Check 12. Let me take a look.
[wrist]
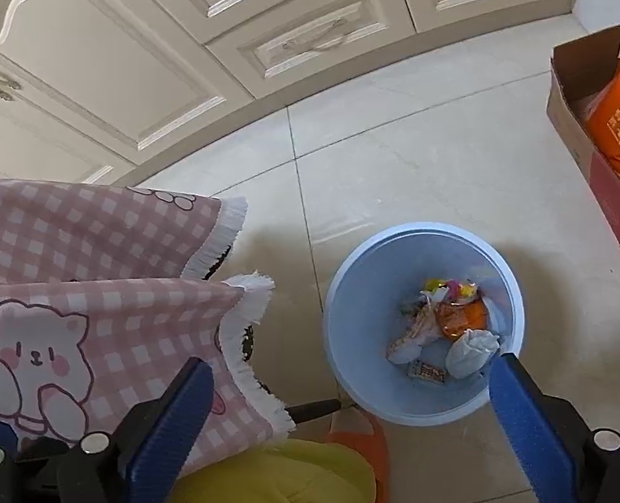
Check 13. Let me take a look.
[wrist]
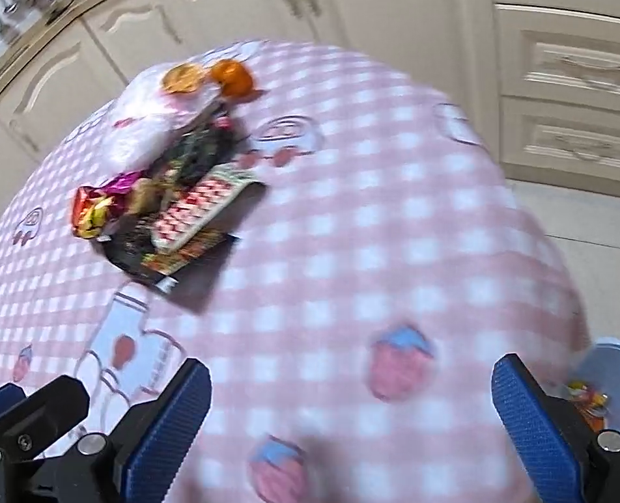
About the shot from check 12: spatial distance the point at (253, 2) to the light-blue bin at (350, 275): 538 millimeters
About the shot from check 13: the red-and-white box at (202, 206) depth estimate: 215 millimeters
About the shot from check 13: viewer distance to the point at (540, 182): 923 millimeters
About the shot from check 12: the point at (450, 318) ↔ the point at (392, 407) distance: 236 millimeters
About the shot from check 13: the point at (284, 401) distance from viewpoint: 159 millimeters
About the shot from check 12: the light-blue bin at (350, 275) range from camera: 513 millimeters
